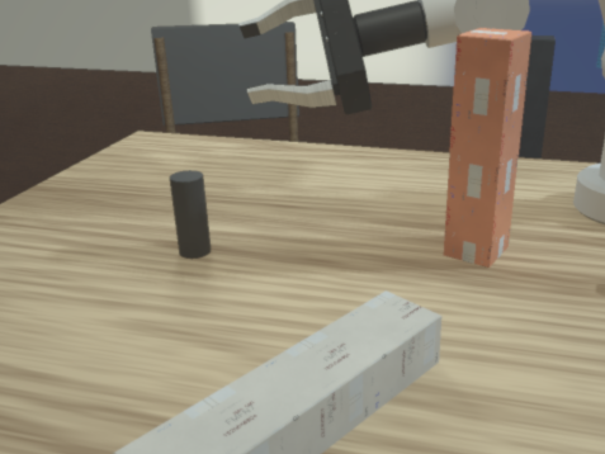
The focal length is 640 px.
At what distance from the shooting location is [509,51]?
1.441 ft

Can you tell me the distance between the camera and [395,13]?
61.4 cm

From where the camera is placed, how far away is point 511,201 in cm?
52.1

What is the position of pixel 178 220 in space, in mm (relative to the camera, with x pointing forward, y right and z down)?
(536, -101, -6)

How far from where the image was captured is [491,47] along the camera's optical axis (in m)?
0.446

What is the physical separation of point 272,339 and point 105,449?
4.99 inches

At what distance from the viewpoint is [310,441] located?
0.329m

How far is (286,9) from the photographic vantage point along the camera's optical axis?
0.668 meters

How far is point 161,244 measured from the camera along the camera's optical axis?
1.890 ft

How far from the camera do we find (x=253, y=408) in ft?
1.053

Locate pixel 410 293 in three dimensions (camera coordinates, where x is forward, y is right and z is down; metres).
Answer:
(0.482, 0.082, 0.051)
